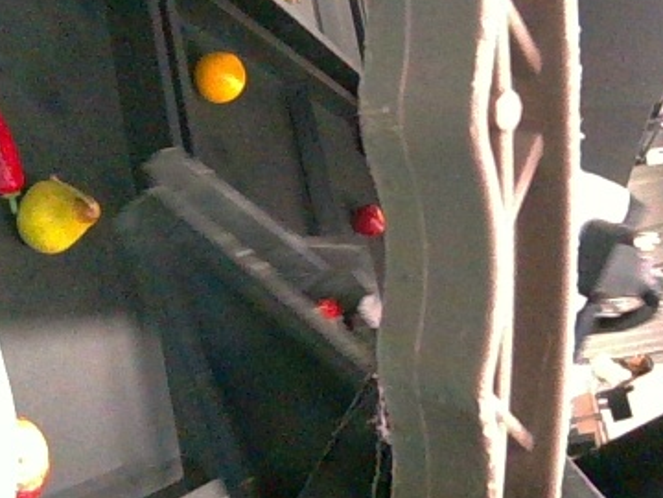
Input: Give me the direct distance from point (487, 375) to the handle at (448, 260). I need it in metres. No need to be exact. Digits only.
Output: 0.01
Input: Point (533, 98) is how far from the camera? I need it in metres. No need to be exact. Digits only.
Output: 0.07
Input: Is point (455, 13) at a shallower depth than point (15, 229)?
Output: Yes.
Input: Could you estimate how far the handle at (448, 260) is from the camera? I need it in metres. No need to be exact. Digits only.
Output: 0.06
Input: does the camera sit more than 0.14 metres from point (487, 375)
Output: No.
